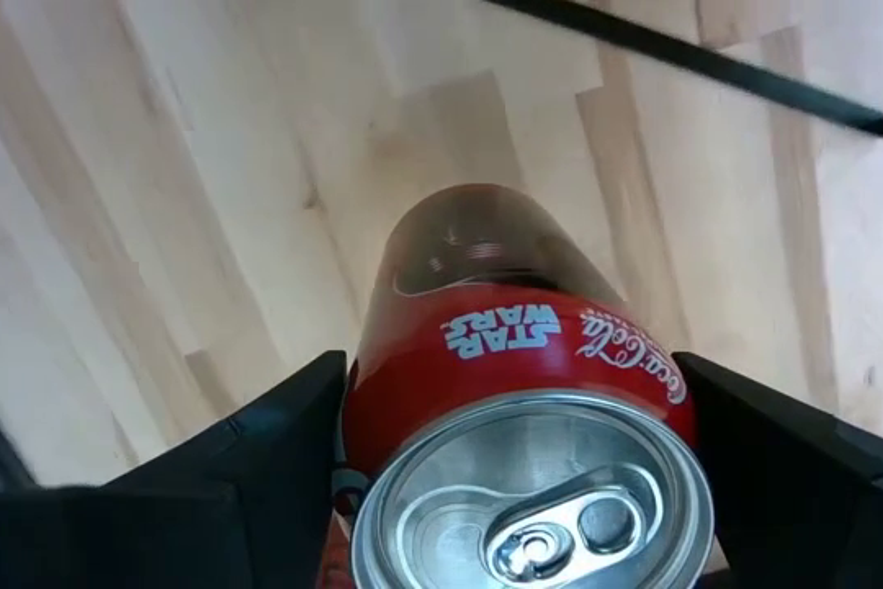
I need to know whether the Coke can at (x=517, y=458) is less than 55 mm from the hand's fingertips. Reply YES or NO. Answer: YES
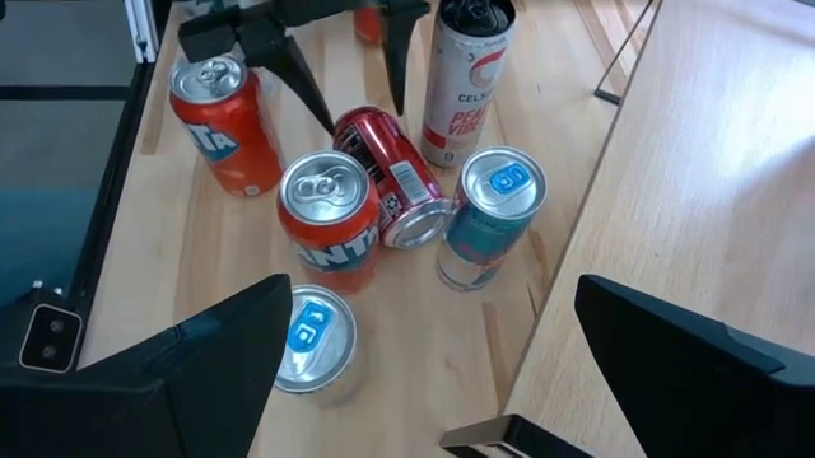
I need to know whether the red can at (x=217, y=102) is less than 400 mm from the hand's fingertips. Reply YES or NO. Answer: YES
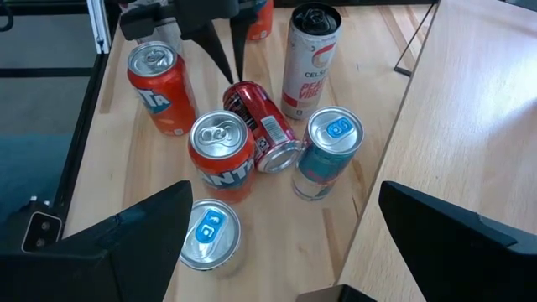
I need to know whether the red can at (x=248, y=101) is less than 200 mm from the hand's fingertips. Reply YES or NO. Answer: NO
